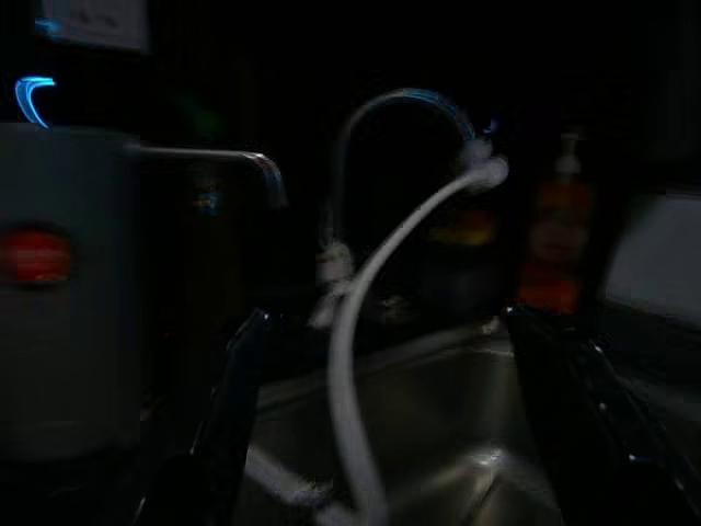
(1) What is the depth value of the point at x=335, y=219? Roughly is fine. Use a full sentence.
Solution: Seen from the camera, the point at x=335, y=219 lies at a depth of 51 cm.
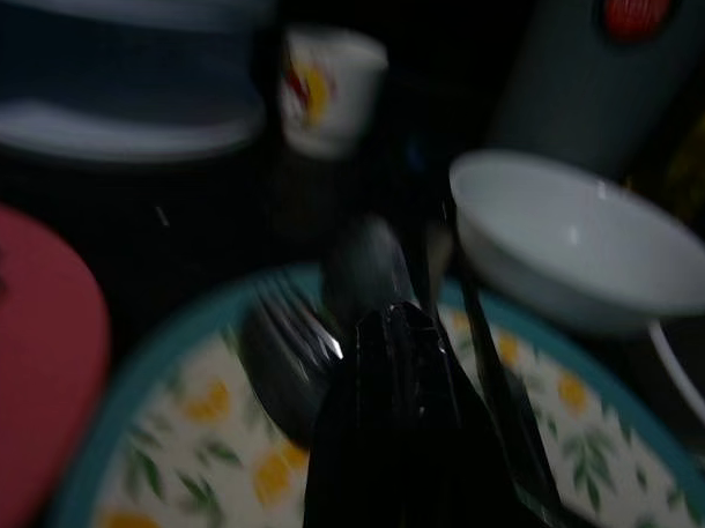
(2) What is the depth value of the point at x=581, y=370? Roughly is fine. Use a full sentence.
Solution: Seen from the camera, the point at x=581, y=370 lies at a depth of 21 cm.
